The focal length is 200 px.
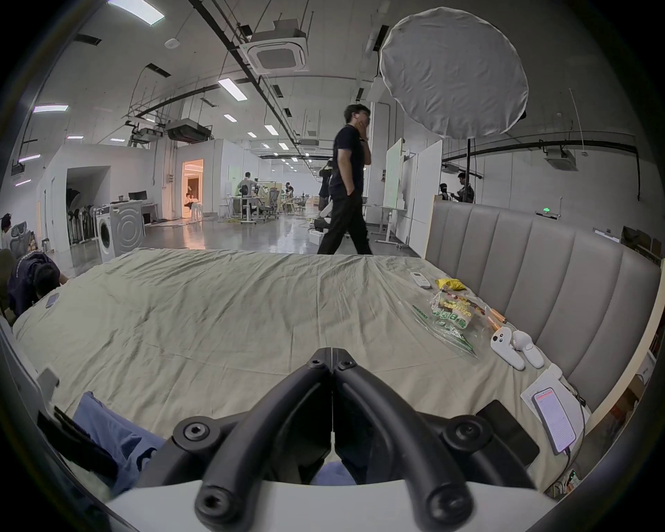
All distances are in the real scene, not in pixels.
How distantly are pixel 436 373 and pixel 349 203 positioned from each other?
68.79 inches

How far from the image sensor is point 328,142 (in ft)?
22.146

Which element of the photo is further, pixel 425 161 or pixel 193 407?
pixel 425 161

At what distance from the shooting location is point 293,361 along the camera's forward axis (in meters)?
0.346

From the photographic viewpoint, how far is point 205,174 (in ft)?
18.642

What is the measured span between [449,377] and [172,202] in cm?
860.6

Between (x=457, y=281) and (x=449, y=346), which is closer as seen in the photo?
(x=449, y=346)

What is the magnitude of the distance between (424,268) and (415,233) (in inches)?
98.27

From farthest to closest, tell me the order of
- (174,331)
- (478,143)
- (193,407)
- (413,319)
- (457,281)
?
(478,143), (457,281), (413,319), (174,331), (193,407)

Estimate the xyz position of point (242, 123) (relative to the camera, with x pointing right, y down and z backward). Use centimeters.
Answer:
(-350.2, -558.9, -582.8)

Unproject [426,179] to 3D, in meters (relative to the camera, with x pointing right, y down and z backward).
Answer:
(1.457, -1.351, -2.643)

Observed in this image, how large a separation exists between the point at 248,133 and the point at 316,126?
9.013ft

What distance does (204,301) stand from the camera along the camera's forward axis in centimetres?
49.8

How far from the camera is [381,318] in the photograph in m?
0.504

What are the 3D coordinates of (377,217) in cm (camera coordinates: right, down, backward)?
(125.5, -137.5, -532.8)

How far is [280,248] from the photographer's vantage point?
305.5 centimetres

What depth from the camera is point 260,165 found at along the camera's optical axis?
649.1 cm

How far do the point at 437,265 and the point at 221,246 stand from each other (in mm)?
3250

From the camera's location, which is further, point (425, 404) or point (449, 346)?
point (449, 346)

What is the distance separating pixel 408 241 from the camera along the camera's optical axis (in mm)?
3487

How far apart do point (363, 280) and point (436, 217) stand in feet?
1.890

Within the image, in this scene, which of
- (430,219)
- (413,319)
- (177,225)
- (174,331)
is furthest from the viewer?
(177,225)

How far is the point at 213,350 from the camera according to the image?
33.3 cm
